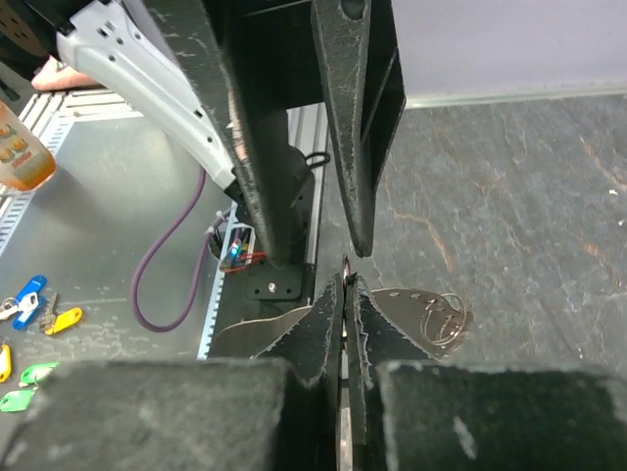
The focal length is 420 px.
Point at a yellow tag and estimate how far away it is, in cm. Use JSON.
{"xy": [2, 365], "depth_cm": 50.3}
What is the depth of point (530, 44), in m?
0.655
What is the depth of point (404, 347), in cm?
8.3
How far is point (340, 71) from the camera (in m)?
0.130
